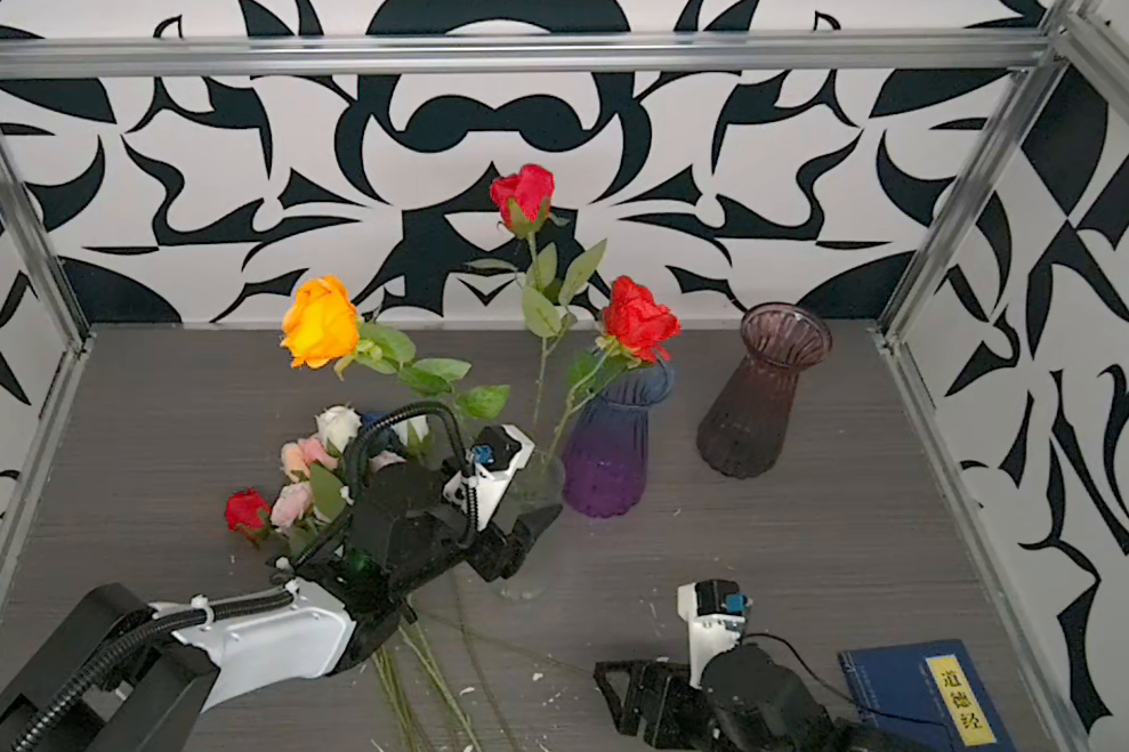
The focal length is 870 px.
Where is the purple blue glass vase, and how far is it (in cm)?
(603, 457), 107.2 cm
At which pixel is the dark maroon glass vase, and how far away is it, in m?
(744, 427), 1.017 m
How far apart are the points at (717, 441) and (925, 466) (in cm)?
30.0
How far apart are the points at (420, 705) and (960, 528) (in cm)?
71.7
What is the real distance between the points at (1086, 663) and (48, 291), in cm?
133.5
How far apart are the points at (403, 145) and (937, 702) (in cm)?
85.8
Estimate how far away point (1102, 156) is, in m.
0.90
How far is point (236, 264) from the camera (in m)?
1.21
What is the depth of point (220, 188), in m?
1.12
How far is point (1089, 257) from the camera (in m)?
0.91
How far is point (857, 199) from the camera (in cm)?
114.1
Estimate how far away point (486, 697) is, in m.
0.90
